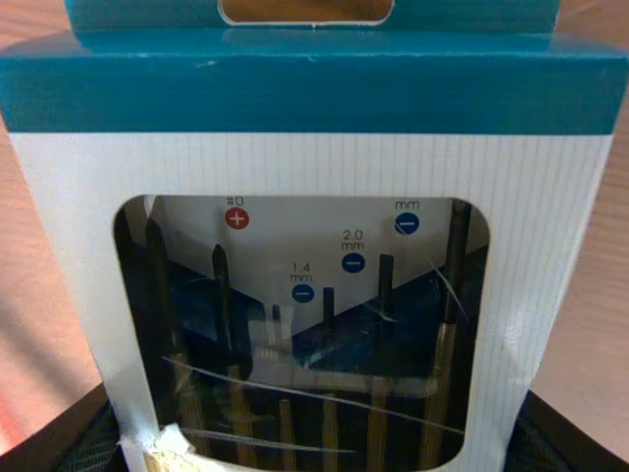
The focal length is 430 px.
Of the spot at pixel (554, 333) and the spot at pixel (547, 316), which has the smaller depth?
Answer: the spot at pixel (547, 316)
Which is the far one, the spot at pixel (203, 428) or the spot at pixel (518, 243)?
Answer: the spot at pixel (203, 428)
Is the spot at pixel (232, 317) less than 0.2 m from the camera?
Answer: yes
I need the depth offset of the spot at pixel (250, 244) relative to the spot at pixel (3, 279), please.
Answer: about -0.081 m
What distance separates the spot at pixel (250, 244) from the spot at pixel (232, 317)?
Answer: about 0.014 m
